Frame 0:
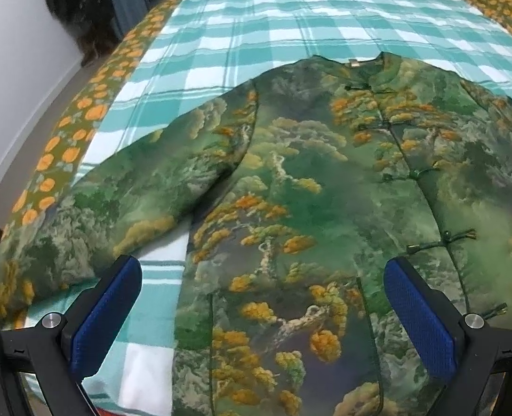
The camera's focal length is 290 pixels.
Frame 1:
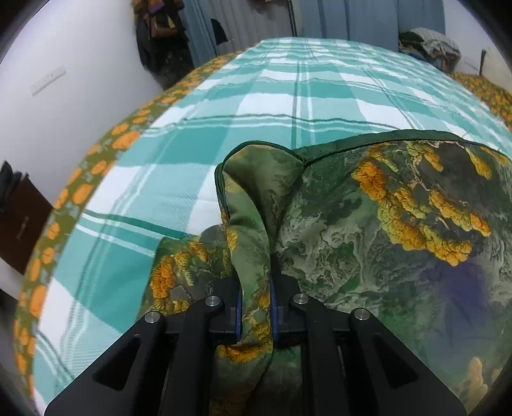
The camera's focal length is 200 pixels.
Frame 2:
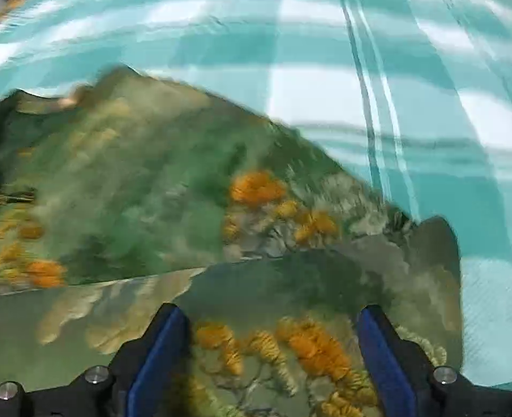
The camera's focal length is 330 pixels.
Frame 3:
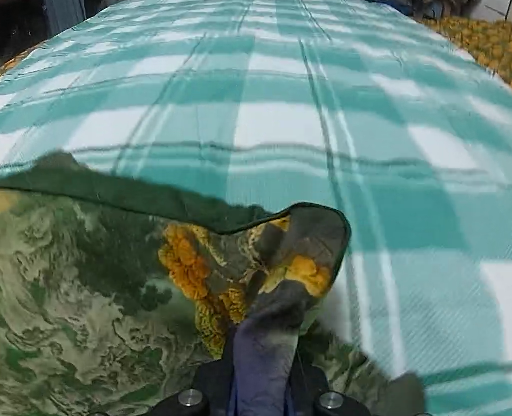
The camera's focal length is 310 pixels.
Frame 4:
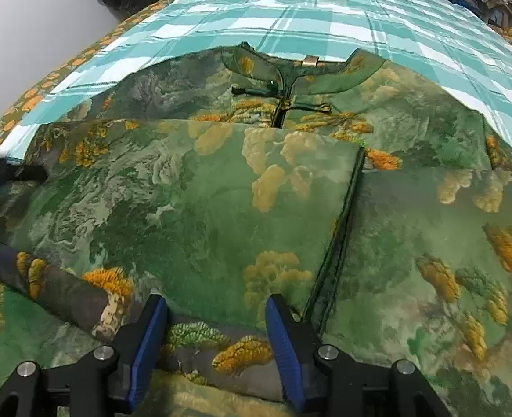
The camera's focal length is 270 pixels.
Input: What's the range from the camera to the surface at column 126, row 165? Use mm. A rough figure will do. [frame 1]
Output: Close to 220 mm.
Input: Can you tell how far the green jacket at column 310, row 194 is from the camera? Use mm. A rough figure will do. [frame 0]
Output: It's 319 mm away.
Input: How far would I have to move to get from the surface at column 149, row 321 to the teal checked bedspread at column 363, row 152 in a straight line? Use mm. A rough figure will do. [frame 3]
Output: Just about 212 mm.
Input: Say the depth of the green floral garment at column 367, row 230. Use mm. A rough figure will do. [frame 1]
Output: The depth is 94 mm.
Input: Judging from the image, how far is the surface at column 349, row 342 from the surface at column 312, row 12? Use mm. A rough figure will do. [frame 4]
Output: Around 587 mm.
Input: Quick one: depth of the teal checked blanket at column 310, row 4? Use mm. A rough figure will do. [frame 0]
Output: Roughly 746 mm from the viewpoint.
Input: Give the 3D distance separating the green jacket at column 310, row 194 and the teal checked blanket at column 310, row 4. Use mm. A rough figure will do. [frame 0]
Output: Around 765 mm, point to point.
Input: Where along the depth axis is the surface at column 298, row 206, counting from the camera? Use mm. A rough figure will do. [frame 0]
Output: It's roughly 312 mm from the lens.
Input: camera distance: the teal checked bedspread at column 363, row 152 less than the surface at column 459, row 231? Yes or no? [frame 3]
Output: no
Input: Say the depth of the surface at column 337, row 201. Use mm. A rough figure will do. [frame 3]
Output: 200 mm.
